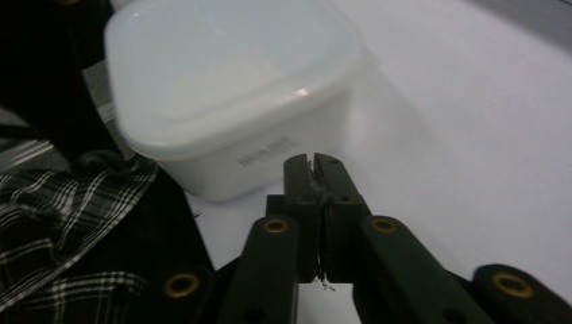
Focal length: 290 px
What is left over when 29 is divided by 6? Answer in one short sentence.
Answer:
The remainder is 5.
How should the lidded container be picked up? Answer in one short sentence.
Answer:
Grip it by the sides of its body and keep it level, so the lid stays on.
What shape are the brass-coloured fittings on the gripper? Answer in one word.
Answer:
Round
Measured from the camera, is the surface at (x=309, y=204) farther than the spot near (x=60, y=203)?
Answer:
no
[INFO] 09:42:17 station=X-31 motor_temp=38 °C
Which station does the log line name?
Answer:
Station X-31
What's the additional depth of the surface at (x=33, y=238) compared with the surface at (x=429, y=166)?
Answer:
about 1.9 inches
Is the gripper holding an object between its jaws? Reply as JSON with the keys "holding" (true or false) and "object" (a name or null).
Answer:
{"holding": false, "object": null}
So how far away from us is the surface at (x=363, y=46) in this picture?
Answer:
about 8.8 inches
